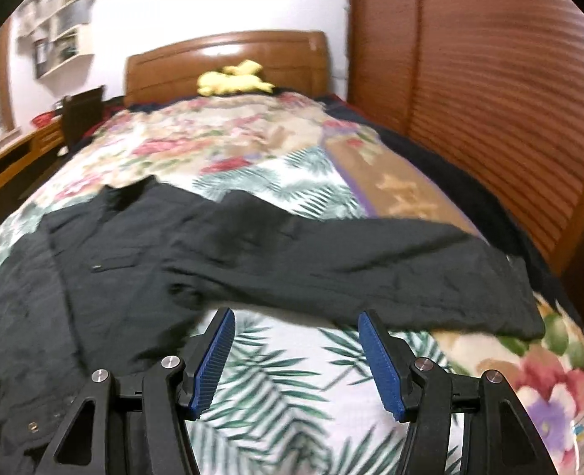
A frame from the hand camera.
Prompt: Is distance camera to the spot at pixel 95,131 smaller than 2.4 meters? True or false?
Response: true

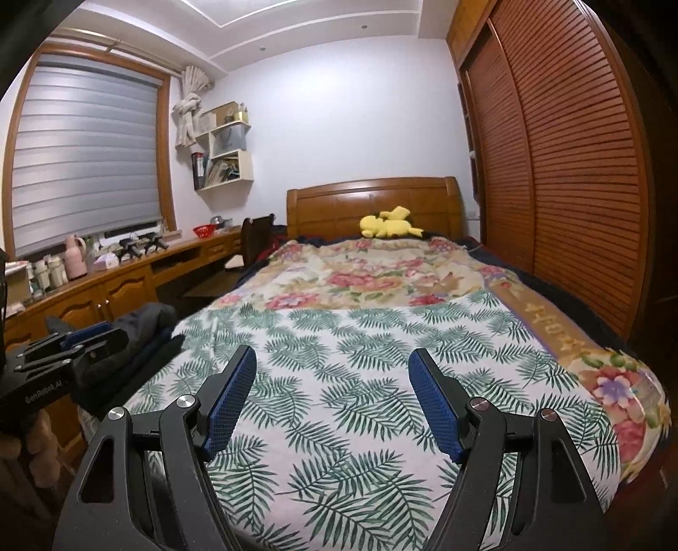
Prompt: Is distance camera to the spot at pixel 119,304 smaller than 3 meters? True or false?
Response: true

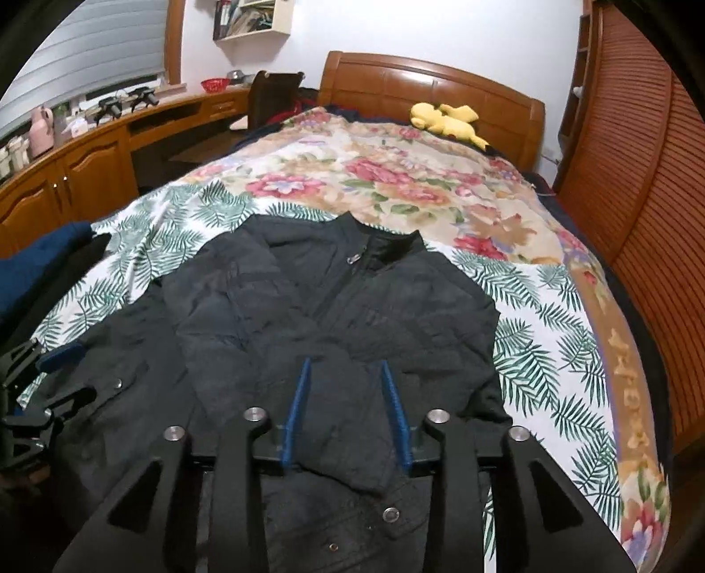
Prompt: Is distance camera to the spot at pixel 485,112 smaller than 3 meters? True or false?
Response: true

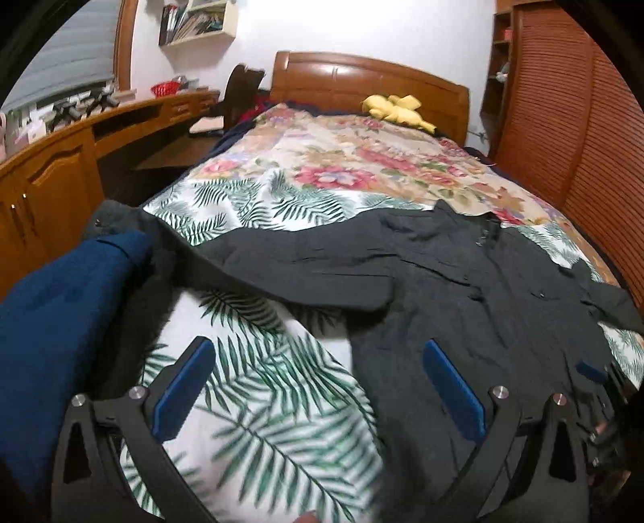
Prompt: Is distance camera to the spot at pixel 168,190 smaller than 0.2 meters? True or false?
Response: false

